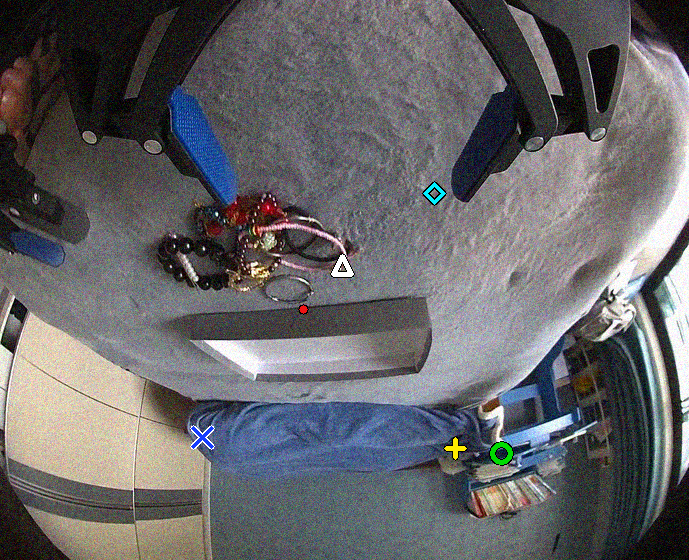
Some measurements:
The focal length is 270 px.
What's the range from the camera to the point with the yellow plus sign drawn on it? 103.8cm
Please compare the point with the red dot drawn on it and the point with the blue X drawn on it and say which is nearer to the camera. the point with the red dot drawn on it
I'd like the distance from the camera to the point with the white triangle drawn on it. 22.0cm
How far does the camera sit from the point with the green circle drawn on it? 98.9cm
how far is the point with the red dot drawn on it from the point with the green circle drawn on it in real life 145.1cm
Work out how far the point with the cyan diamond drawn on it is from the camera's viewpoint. 16.6cm
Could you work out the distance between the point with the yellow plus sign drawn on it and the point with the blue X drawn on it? 120.4cm
